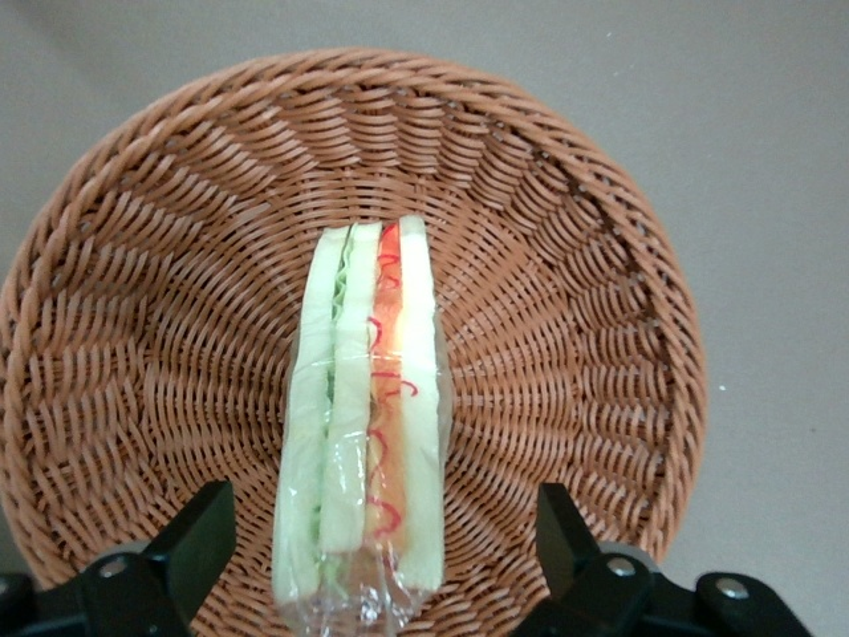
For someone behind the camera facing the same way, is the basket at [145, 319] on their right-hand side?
no
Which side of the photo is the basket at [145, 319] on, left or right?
left
